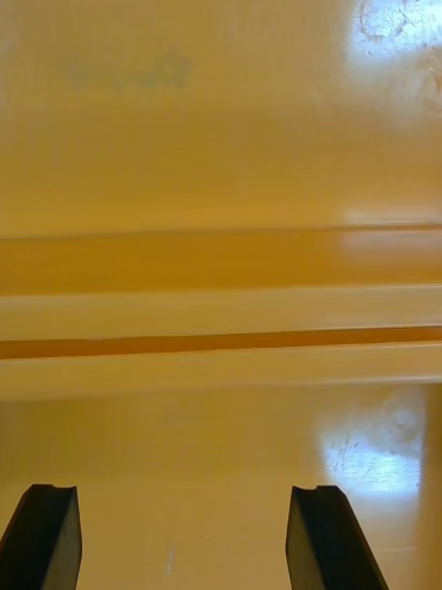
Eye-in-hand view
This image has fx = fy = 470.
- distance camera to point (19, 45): 17.1 cm
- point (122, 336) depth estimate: 14.6 cm
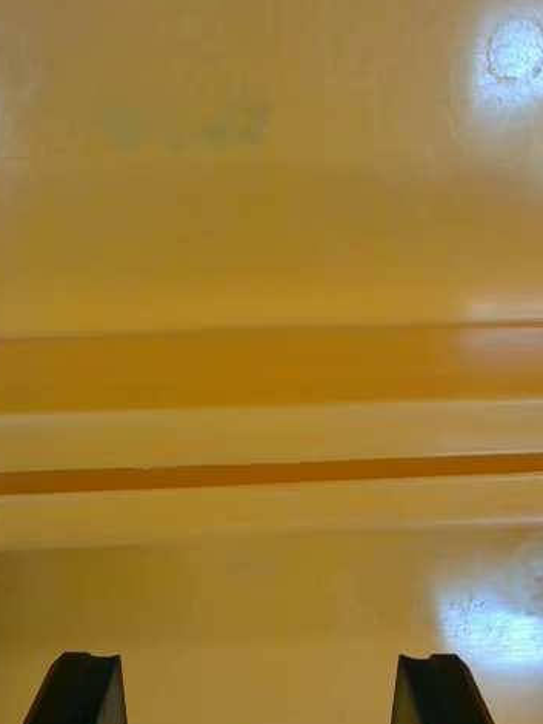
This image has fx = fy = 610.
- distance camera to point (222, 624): 23.4 cm
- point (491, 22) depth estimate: 18.3 cm
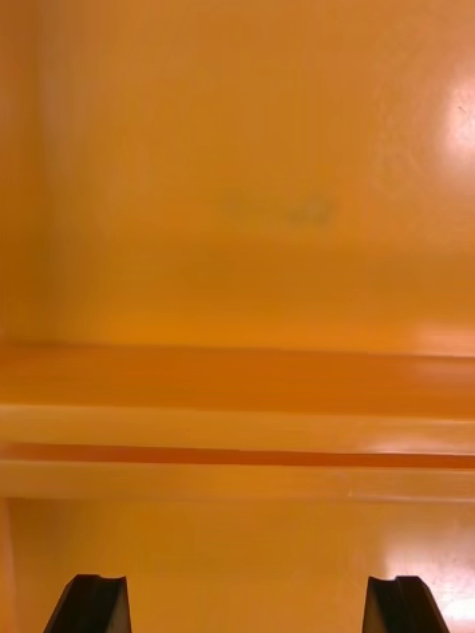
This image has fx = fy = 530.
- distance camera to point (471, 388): 21.8 cm
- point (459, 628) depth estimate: 28.3 cm
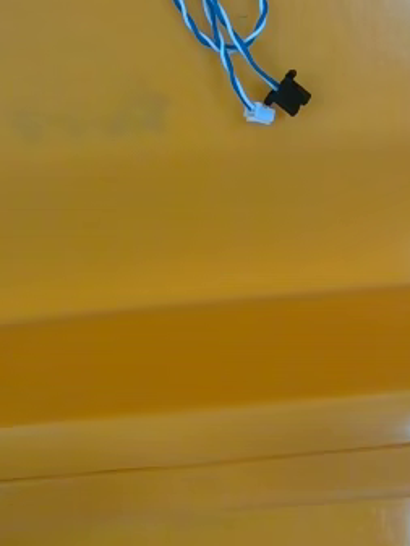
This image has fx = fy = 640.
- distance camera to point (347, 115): 20.0 cm
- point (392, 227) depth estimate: 21.1 cm
